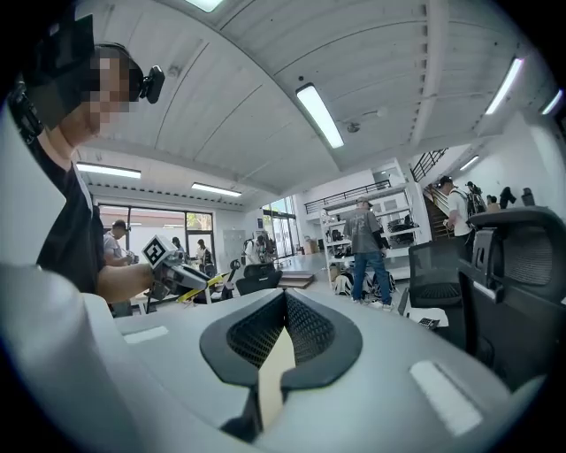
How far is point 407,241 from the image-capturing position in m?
4.303

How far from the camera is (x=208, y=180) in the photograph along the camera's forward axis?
9.680 ft

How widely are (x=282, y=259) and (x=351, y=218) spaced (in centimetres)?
399.0

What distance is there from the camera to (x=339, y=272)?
8.828 ft

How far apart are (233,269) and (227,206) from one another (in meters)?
3.159

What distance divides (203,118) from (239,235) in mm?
3696

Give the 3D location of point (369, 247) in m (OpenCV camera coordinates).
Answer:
(1.192, 0.325, 1.673)

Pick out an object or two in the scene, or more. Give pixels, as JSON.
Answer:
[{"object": "knife", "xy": [211, 282]}]

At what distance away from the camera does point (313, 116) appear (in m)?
1.271

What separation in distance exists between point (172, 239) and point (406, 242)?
8.448 m

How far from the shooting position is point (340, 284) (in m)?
2.336

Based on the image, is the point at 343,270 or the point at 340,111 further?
the point at 343,270

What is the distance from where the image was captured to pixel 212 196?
3.976 meters

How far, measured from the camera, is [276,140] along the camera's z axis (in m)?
2.072

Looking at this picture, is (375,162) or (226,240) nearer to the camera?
(375,162)

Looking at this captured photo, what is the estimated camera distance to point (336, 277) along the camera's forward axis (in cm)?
262.1

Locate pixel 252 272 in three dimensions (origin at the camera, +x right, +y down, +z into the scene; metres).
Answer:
(-0.319, 0.491, 1.275)

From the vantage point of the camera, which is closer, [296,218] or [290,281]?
[290,281]
